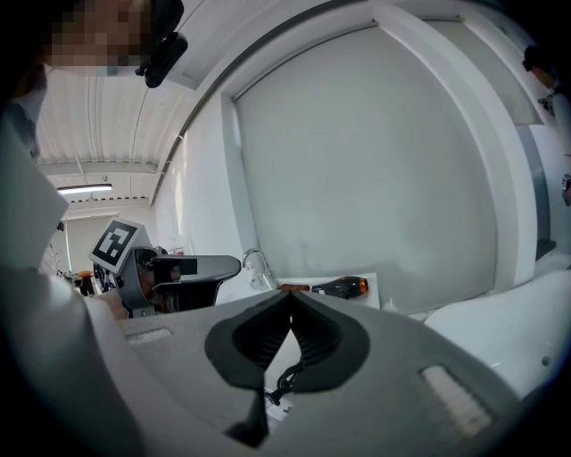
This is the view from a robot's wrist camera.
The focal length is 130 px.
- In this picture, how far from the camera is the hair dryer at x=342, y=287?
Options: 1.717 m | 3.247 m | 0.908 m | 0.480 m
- 0.480 m
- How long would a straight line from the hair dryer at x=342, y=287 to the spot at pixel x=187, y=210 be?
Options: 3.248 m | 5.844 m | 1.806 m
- 1.806 m
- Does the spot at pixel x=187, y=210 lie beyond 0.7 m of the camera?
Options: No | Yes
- Yes
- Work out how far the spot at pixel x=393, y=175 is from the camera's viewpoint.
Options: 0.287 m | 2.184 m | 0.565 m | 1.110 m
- 0.565 m
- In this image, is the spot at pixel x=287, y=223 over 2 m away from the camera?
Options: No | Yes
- No
